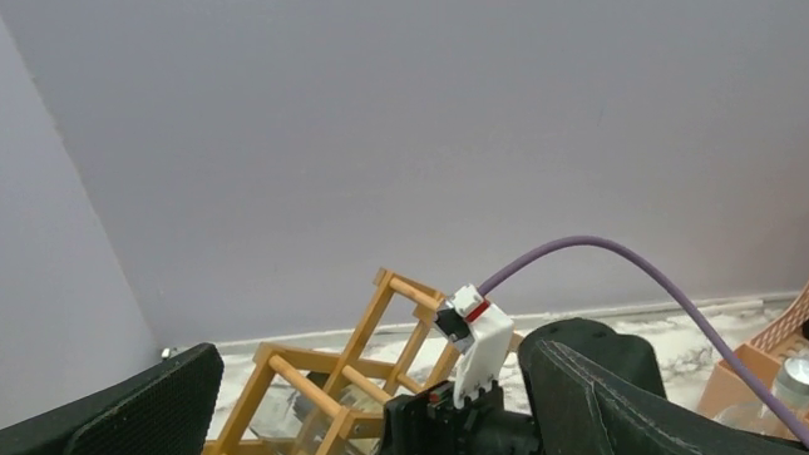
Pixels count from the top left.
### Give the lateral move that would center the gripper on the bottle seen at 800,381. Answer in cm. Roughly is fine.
Right: 33 cm

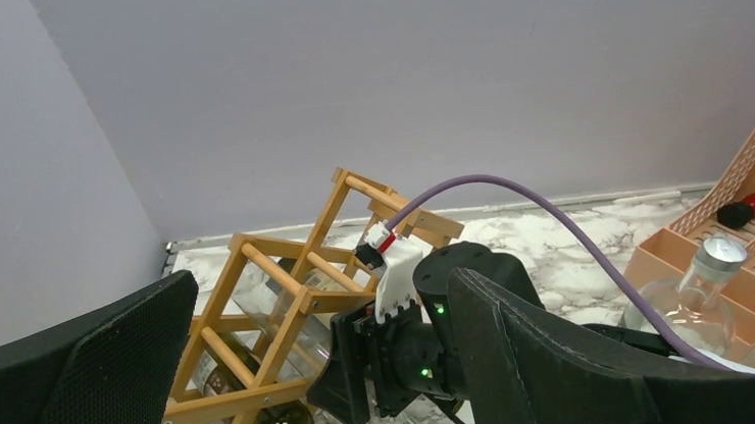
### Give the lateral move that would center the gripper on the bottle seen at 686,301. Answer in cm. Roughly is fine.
Right: 34 cm

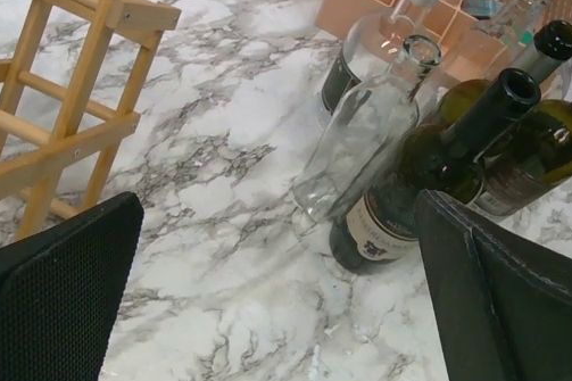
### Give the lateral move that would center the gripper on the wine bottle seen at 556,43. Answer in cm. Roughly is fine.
Right: 19 cm

